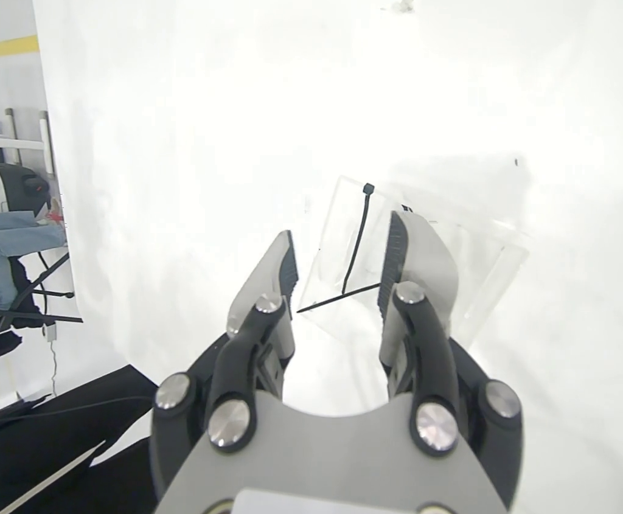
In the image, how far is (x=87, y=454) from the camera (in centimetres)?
65.8

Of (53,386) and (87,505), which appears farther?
(53,386)

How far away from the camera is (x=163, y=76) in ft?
0.85

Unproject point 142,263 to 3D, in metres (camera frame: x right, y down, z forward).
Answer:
(-0.208, 0.004, 0.361)

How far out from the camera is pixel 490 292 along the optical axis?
0.14 m

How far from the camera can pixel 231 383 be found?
7.0 cm

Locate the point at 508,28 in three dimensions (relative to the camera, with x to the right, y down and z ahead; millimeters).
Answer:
(94, -109, 110)

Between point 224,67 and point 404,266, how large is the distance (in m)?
0.23

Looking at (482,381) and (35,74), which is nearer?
(482,381)

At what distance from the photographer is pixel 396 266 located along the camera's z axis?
0.10 m

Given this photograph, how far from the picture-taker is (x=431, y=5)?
4.91 inches

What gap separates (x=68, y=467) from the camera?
623mm

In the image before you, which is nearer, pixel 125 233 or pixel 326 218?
pixel 326 218

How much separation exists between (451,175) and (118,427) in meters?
0.91

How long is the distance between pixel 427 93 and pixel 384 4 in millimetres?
57

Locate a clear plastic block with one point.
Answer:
[488, 271]

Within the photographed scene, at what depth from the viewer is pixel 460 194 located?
0.461 feet

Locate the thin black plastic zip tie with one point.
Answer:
(356, 239)

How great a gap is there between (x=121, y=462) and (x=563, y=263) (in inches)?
35.69
